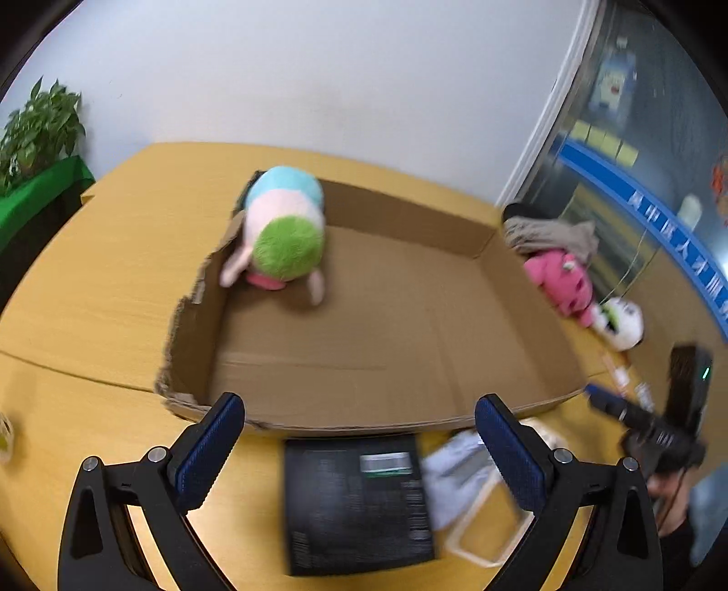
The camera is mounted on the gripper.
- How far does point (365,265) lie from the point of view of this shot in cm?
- 40.1 centimetres
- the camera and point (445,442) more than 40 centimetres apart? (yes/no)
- no
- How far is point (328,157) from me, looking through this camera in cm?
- 75.3 centimetres
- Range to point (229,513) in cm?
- 15.6 centimetres
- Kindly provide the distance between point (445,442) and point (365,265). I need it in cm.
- 26.2 centimetres
